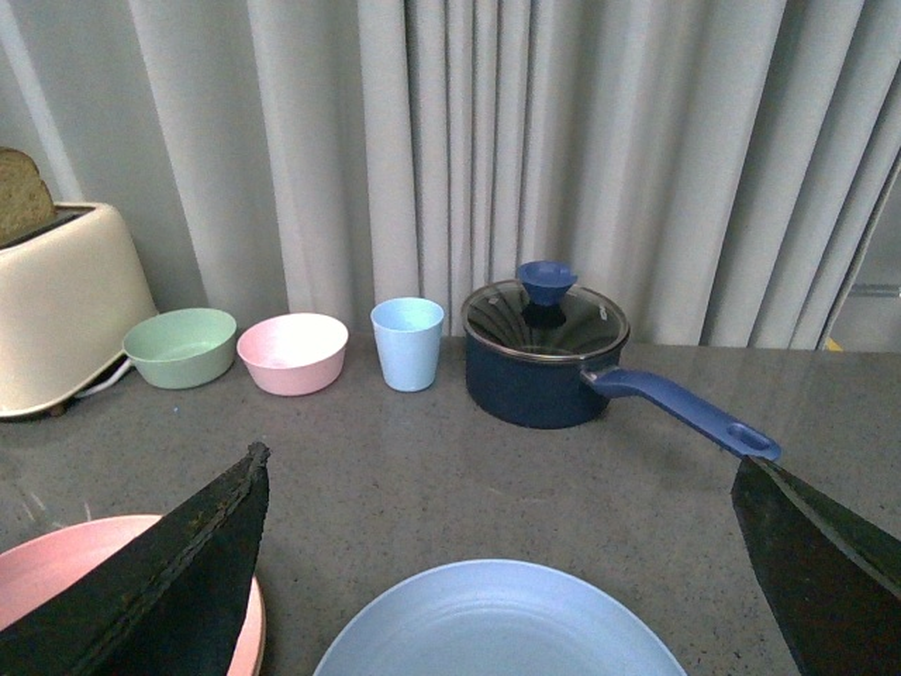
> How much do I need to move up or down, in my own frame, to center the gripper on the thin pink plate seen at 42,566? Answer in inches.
down 9.8 inches
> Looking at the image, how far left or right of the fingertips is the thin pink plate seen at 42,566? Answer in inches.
left 11.2 inches
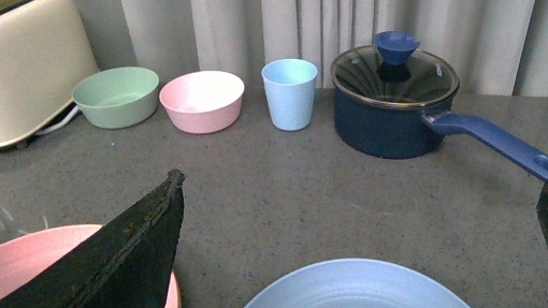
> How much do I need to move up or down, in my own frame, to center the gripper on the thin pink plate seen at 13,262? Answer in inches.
down 9.8 inches
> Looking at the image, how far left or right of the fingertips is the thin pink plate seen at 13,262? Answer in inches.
left 11.2 inches
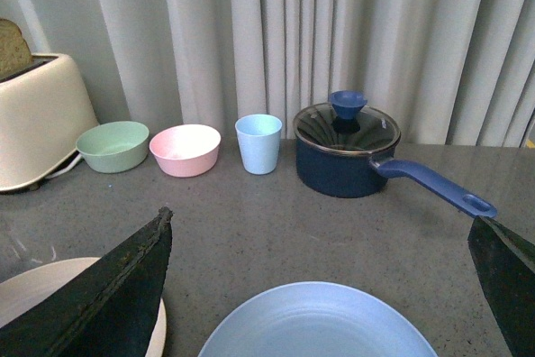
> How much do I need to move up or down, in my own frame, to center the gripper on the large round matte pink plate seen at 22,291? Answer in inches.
down 9.8 inches
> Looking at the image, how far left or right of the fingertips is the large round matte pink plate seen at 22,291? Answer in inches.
left 11.3 inches
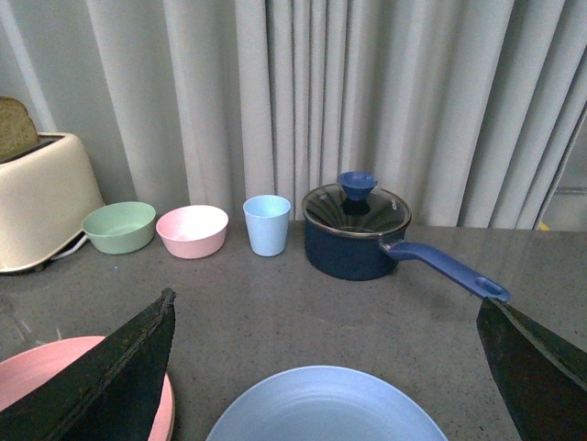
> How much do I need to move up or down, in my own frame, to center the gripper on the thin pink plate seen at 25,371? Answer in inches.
down 9.8 inches
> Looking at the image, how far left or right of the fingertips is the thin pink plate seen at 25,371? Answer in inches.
left 11.3 inches
